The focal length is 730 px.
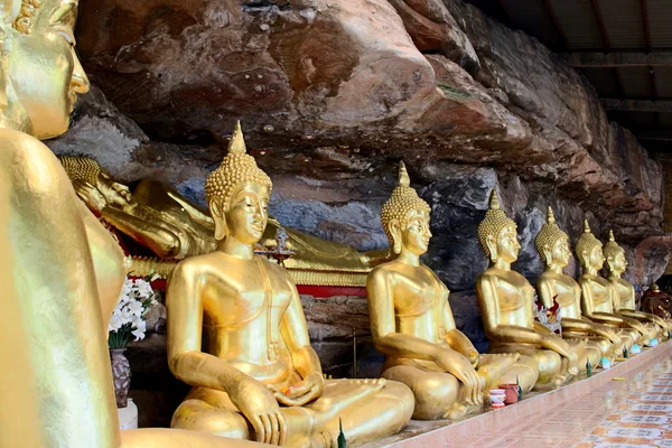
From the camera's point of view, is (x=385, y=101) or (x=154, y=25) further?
(x=385, y=101)

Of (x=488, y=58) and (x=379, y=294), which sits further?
(x=488, y=58)

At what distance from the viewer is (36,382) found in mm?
1041

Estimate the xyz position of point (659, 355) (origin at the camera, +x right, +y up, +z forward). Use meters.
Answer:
(4.07, -1.66, 9.16)

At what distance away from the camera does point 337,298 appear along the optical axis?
19.0 feet

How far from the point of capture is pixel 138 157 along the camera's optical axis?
4.91 metres

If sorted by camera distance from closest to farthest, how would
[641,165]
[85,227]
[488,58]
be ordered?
[85,227]
[488,58]
[641,165]

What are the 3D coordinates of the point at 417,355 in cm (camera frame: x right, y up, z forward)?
(49, -80, 443)

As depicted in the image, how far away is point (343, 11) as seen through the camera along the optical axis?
3832 millimetres

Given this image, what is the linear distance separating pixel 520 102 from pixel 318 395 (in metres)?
4.21

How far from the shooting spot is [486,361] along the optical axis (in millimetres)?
4863

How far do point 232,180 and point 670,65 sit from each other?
6.90 metres

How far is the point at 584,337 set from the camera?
7.10 meters

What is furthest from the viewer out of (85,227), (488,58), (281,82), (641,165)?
(641,165)

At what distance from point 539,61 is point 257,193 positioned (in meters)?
4.93

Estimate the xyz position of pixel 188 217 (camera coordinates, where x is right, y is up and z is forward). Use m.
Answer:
(-0.98, 0.04, 4.84)

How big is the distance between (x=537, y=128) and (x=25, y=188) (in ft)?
20.7

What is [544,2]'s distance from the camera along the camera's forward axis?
23.6 ft

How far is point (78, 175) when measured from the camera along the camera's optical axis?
426 centimetres

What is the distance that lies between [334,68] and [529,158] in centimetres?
310

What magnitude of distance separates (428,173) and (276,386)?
11.8 feet

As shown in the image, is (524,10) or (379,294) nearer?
(379,294)

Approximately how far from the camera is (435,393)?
4078 millimetres
